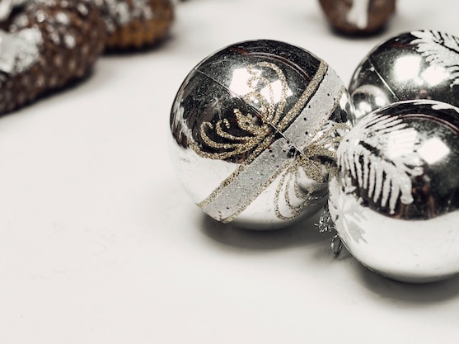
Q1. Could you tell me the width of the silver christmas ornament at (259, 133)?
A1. 0.062 m

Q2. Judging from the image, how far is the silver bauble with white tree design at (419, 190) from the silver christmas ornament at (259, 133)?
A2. 0.057 m

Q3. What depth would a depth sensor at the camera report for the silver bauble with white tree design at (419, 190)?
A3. 0.346 m

